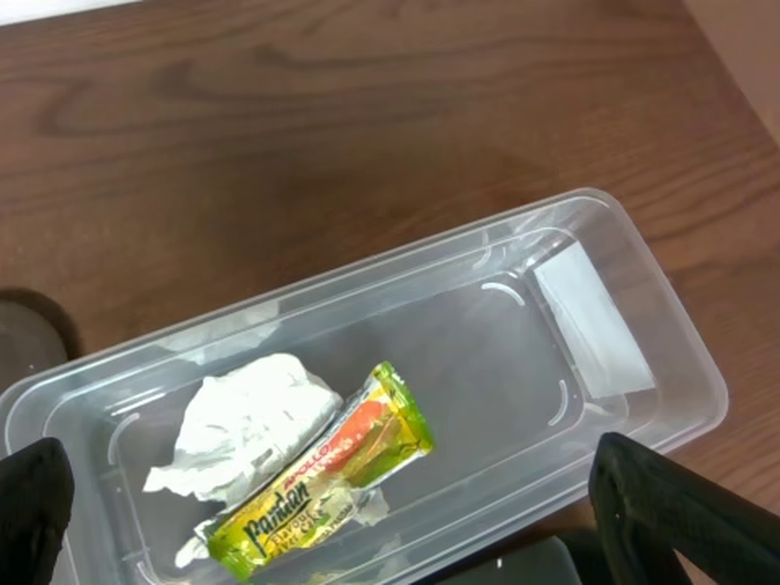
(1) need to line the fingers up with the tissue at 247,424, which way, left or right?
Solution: Left
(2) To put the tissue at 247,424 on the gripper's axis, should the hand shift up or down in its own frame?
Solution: Down
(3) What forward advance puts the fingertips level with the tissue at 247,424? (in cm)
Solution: 16.3 cm
